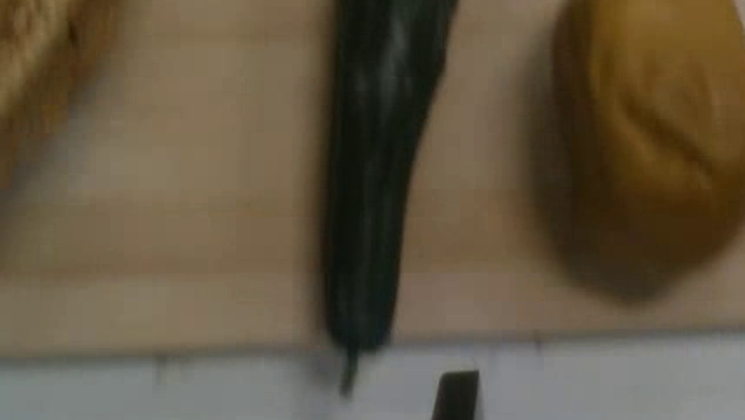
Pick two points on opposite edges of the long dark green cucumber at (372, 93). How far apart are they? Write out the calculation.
Real span ≈ 3.1 cm
Endpoints: (329, 91), (432, 96)
Span in the image = sqrt((432 - 329)^2 + (96 - 91)^2) = 103 px
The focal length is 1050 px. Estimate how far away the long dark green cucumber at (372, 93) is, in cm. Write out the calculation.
Distance from the camera = focal length * real span / span in the image = 1050 * 3.1 / 103 = 31.6 cm
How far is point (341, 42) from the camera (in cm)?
31.0
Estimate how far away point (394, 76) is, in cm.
30.0
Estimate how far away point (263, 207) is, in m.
0.325
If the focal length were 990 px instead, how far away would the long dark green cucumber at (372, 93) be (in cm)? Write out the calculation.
Distance from the camera = focal length * real span / span in the image = 990 * 3.1 / 103 = 29.8 cm
